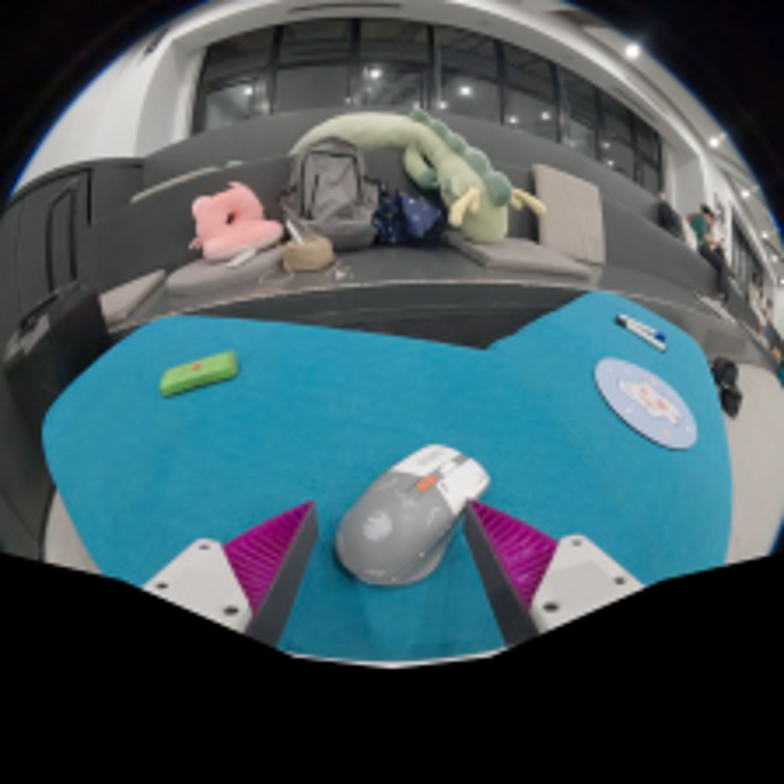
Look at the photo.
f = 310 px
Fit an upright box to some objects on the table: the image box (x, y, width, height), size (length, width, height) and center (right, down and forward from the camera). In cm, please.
- gray computer mouse: [336, 444, 154, 140], [9.6, 5.2, 6.0], [1.3, 8.1, 17.6] cm

